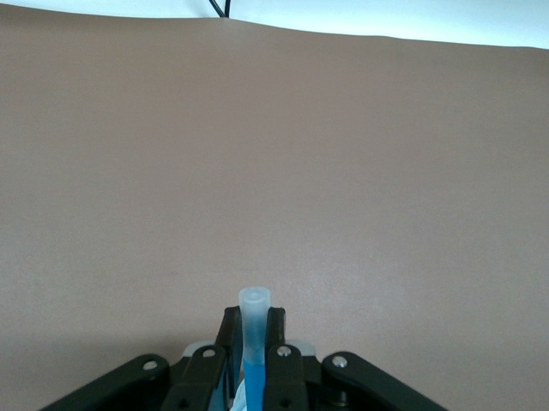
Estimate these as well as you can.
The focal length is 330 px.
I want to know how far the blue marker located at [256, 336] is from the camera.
Looks like 15.0 cm.
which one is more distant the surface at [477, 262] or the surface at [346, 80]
It would be the surface at [346, 80].
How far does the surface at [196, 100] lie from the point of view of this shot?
It's roughly 37.6 cm from the lens.
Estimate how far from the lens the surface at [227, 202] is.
It's about 33.9 cm away.
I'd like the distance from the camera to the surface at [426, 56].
41.9 cm from the camera.
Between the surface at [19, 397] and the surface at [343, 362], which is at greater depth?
It would be the surface at [19, 397].
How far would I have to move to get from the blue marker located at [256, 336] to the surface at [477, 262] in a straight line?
Best guess: 28.2 cm.
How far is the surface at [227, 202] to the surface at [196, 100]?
The distance is about 12.9 cm.
